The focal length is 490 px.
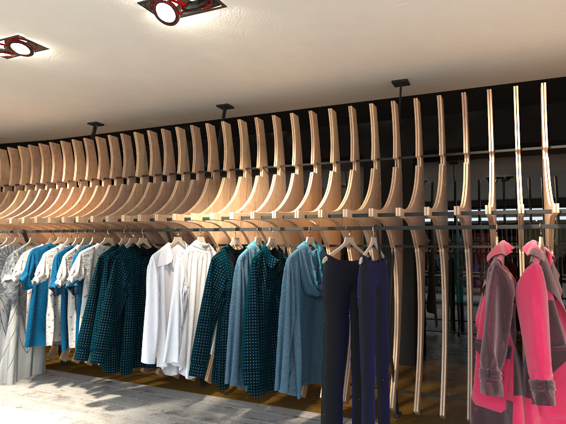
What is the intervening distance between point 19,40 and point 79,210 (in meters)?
2.22

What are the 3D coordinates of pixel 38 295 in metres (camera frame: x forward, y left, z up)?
(4.48, 2.23, -0.84)

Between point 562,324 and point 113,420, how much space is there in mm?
3101

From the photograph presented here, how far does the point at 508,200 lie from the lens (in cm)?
572

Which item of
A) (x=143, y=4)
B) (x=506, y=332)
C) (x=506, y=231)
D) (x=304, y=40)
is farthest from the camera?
(x=506, y=231)

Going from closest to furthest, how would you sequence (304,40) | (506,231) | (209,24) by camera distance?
(209,24) < (304,40) < (506,231)

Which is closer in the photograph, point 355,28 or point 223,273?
point 355,28

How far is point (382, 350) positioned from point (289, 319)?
68 cm

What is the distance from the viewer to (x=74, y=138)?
23.8 feet

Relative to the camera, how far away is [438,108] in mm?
3899

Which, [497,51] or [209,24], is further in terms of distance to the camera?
[497,51]

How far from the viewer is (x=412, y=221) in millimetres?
3581

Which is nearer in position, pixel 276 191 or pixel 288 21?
pixel 288 21

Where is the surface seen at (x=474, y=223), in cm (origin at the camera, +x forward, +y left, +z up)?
(585, -229, -24)

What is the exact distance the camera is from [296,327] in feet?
11.1

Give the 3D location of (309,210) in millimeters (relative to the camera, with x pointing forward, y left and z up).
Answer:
(4220, -231, -56)

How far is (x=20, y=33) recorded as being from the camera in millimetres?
3503

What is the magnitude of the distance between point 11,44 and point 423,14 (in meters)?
2.97

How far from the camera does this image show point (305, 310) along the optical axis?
3.62 meters

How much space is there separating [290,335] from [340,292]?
45 centimetres

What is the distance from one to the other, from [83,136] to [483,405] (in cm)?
628

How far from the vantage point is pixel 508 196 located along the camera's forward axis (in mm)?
5722

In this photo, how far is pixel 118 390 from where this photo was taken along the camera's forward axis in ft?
14.4
